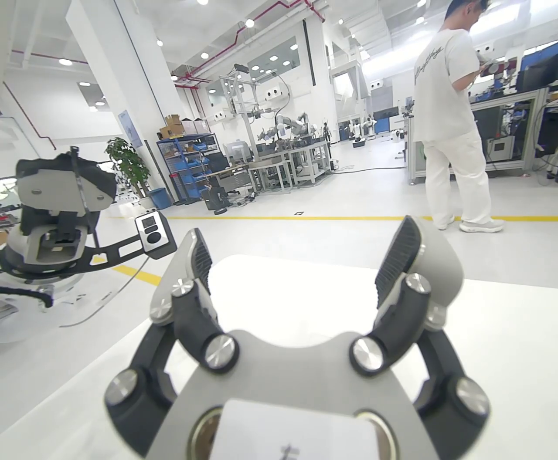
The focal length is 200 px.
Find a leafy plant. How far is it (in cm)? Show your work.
Position in the image: (120, 150)
Endpoints: (122, 172), (141, 158)
Size in pixels = √((141 - 122)² + (172 - 158)²) = 24 px
True size ≈ 51.1 cm
Distance = focal length · true size / size in pixels = 200 · 51.1 / 24 = 425.8 cm
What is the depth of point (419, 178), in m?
2.970
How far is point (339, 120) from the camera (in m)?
6.030
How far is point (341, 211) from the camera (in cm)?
256.4
